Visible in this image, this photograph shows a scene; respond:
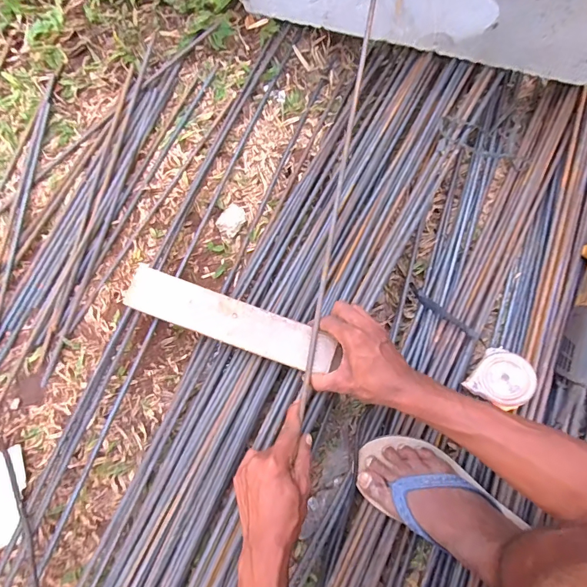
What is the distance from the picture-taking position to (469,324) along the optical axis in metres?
0.57

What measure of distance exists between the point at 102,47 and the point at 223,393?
61.1cm

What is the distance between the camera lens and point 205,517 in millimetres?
492

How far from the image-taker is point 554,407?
55.1cm

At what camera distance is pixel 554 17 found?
1.751 ft

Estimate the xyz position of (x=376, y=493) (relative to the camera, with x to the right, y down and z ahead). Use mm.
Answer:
(108, 260, 505)

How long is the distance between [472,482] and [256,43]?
0.78 metres

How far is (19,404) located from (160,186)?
1.282ft

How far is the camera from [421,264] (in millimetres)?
649

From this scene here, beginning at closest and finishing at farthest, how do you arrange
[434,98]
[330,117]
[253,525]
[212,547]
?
[253,525] < [212,547] < [434,98] < [330,117]

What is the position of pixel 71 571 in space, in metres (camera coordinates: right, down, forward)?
(-0.302, 0.377, 0.528)

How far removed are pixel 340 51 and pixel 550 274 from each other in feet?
1.76

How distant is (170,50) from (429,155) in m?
0.47

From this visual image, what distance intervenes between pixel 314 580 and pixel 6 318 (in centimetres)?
59.8

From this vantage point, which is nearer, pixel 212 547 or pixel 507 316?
pixel 212 547

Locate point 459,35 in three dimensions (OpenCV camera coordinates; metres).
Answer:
(0.256, -0.397, 0.598)

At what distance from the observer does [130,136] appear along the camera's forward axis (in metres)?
0.63

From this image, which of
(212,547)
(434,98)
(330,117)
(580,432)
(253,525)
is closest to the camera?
(253,525)

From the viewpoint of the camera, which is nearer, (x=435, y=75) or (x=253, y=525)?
(x=253, y=525)

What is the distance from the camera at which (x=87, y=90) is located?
65.5 cm

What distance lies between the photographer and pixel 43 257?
608 mm

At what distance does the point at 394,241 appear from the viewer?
56.9cm
